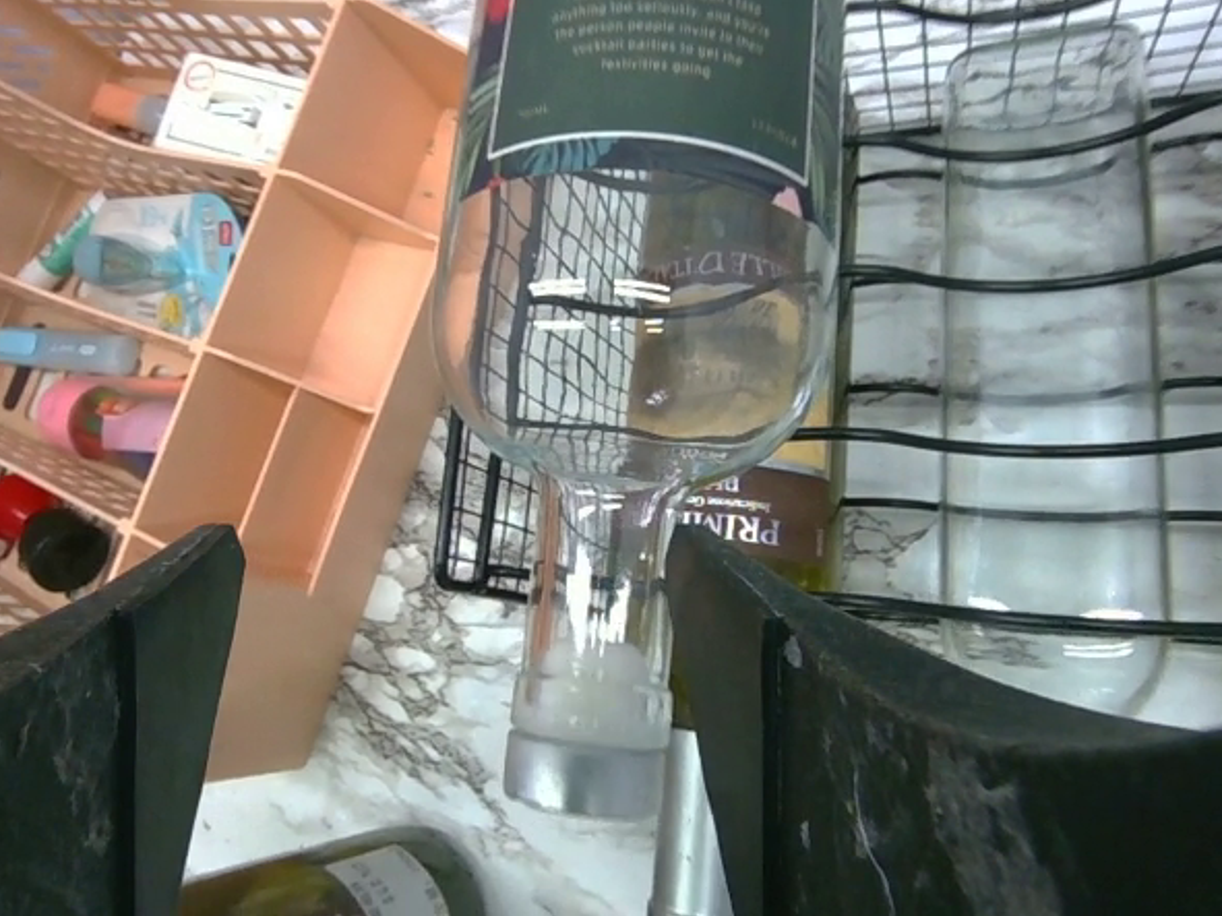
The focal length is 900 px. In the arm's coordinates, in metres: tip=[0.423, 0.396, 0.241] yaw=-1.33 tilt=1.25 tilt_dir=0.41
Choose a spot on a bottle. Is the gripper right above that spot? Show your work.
Bottle: at (389, 875)
Going straight down, the gripper lands at: (571, 588)
Error right in the picture ≈ -0.119 m
Error up in the picture ≈ -0.074 m
Picture right, in the arm's axes = (cos(yaw), sin(yaw)) = (cos(-1.33), sin(-1.33)) = (0.238, -0.971)
Picture up, in the arm's axes = (-sin(yaw), cos(yaw)) = (0.971, 0.238)
Move = error right × picture right + error up × picture up = -0.119 × (0.238, -0.971) + (-0.074) × (0.971, 0.238) = (-0.100, 0.098) m
Goal = tip + move = (0.423, 0.396) + (-0.100, 0.098) = (0.323, 0.494) m
Distance to move = √((-0.100)² + 0.098²) = 0.140 m
Lined up (within 0.02 m)? 0.140 ≥ 0.02, so no
